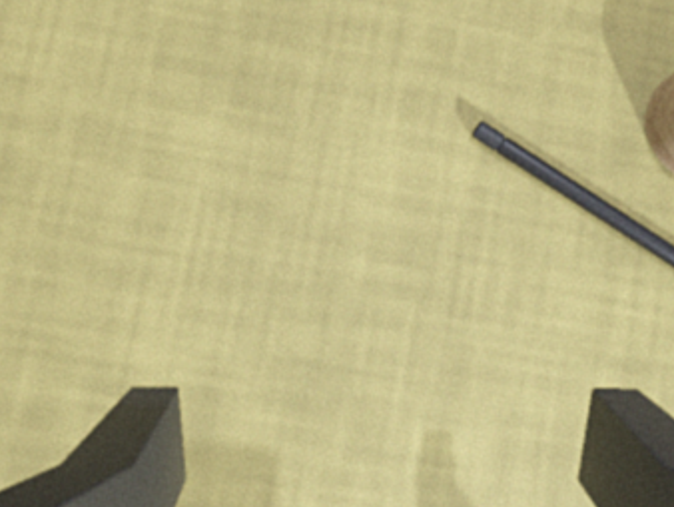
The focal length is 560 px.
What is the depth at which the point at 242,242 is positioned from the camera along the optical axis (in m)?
0.202

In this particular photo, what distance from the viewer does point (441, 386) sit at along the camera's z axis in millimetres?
197

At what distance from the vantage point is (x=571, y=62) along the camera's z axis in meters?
0.220

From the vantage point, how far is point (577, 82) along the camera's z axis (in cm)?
21.9

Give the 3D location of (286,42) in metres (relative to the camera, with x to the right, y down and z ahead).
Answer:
(-0.019, -0.079, 0.215)

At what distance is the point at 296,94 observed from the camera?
0.212m

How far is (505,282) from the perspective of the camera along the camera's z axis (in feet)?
0.672

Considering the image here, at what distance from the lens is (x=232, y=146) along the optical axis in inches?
8.17

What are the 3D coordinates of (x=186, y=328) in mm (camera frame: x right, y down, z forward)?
(-53, 27, 196)

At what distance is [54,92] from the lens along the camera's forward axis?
0.207 meters

